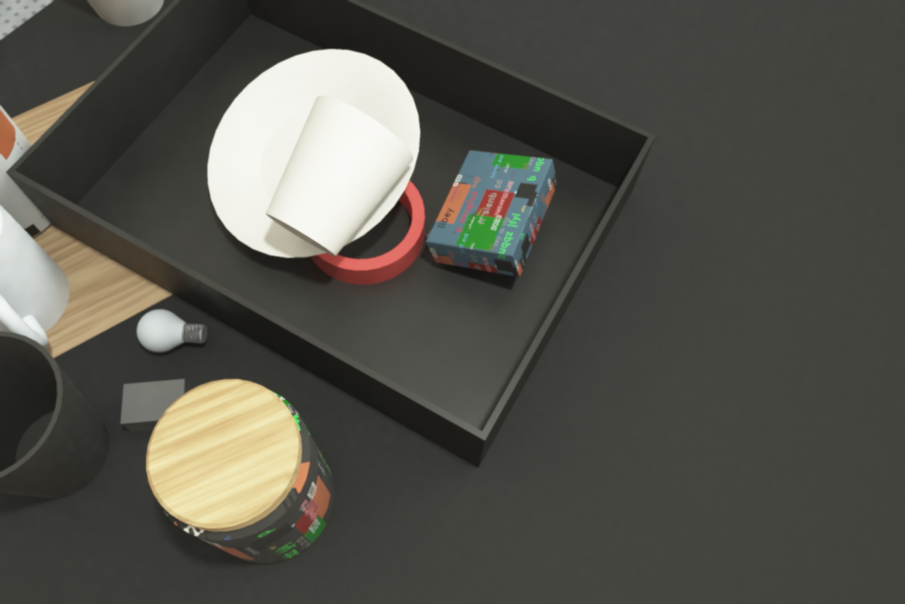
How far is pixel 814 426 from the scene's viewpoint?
551 millimetres

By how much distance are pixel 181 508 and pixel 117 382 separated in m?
0.203

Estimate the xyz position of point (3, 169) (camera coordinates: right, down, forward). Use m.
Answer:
(-0.311, -0.092, 0.534)

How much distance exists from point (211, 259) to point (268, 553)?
0.237 m

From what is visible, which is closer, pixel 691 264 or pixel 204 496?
pixel 204 496

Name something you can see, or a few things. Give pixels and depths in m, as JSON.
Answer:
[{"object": "jar", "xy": [240, 471], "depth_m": 0.394}, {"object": "cup", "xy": [336, 175], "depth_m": 0.494}]

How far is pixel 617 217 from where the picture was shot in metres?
0.615

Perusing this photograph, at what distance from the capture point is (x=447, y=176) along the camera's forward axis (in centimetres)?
62.8

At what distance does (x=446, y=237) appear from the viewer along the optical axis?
0.557 m

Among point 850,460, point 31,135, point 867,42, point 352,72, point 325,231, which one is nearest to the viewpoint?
point 325,231

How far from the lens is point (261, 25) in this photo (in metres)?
0.691

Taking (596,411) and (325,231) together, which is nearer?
(325,231)

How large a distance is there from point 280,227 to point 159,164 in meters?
0.137

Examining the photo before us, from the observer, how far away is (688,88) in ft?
2.218

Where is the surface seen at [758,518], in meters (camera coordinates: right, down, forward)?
(0.208, 0.147, 0.523)

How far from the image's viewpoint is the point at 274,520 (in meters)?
0.403

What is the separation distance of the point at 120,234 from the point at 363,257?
173 mm

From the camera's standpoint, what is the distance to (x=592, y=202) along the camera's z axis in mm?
621
